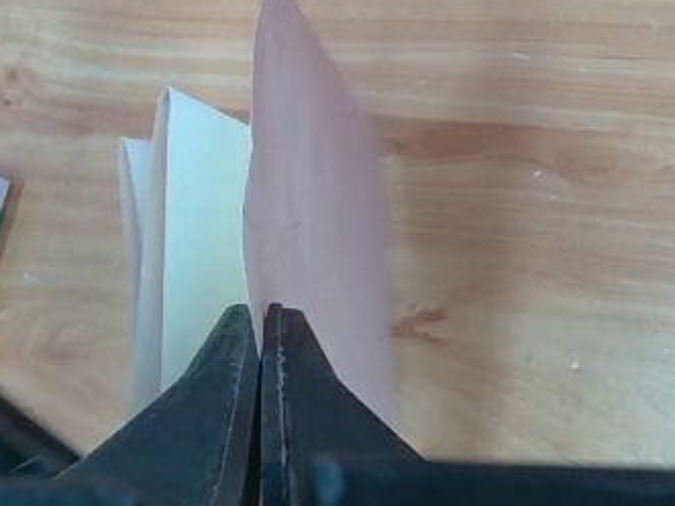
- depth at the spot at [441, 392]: 288 millimeters.
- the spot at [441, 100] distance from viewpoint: 301 millimeters.
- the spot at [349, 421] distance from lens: 95 millimeters.
